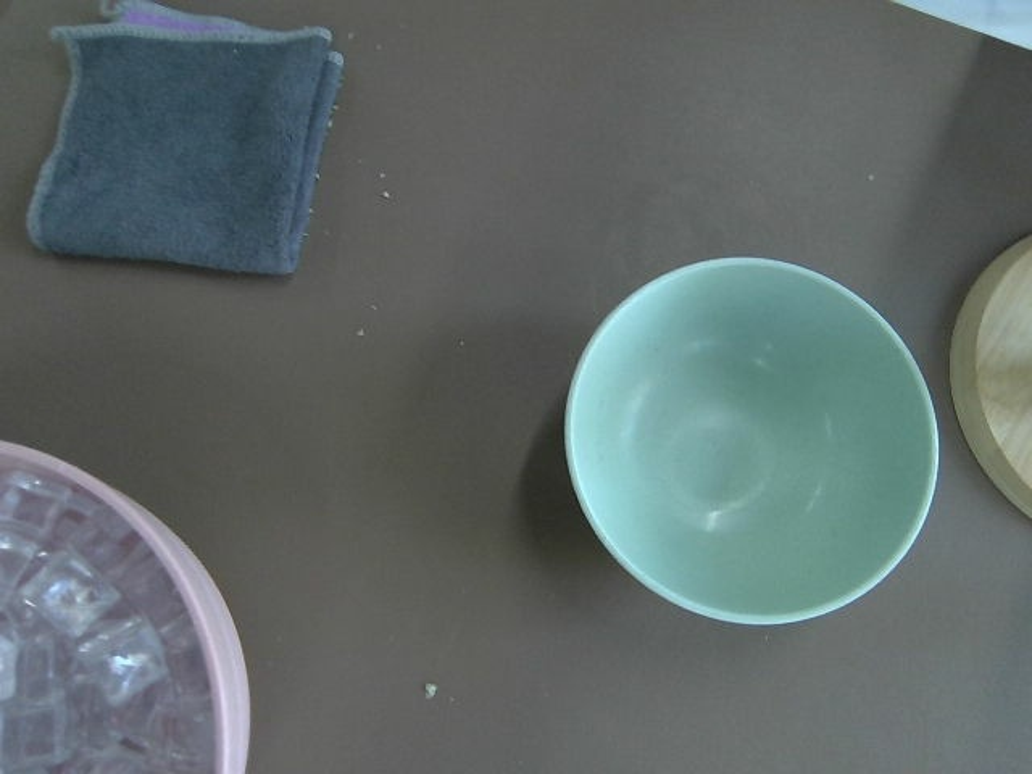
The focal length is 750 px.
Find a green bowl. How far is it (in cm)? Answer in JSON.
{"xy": [753, 439], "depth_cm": 31.8}
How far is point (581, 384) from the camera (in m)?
0.275
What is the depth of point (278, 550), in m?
0.320
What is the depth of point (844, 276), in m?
0.341
